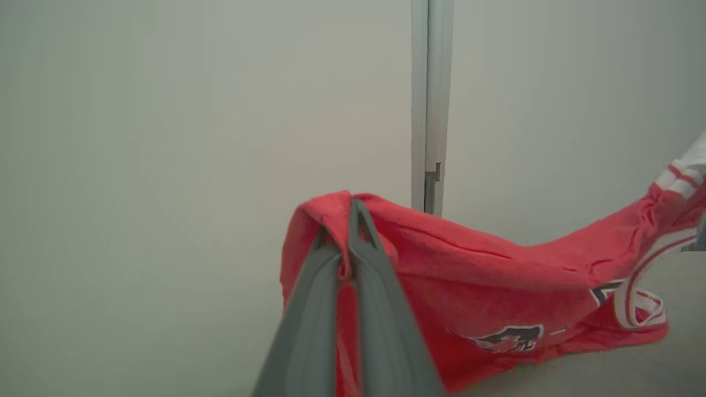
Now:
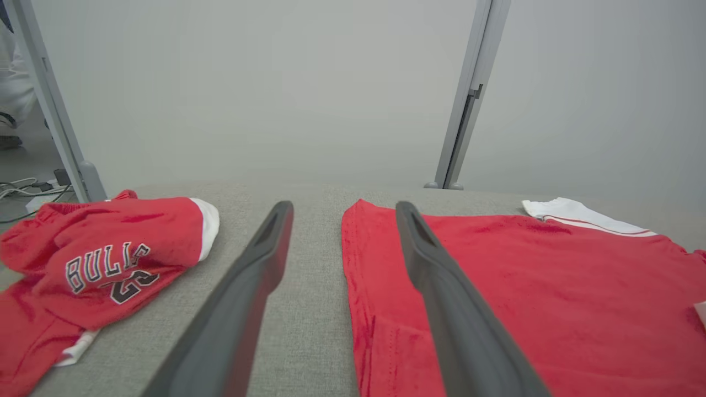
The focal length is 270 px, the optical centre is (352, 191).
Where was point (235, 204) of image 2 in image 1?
out of view
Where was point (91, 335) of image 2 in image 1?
out of view
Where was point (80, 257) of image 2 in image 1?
out of view
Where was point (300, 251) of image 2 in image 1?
out of view
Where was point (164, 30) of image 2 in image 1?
out of view
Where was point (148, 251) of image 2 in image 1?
out of view
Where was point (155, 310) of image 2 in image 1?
out of view
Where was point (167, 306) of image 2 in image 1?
out of view
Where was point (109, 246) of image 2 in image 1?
out of view
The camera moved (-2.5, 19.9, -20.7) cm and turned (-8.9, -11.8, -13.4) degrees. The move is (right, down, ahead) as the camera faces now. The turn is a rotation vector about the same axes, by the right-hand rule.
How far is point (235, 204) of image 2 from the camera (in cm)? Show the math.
Same point in image 1: out of view, so can't triangulate
Estimated depth ≈ 36.1 cm
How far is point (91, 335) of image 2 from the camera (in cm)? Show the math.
Same point in image 1: out of view, so can't triangulate
Estimated depth ≈ 18.4 cm
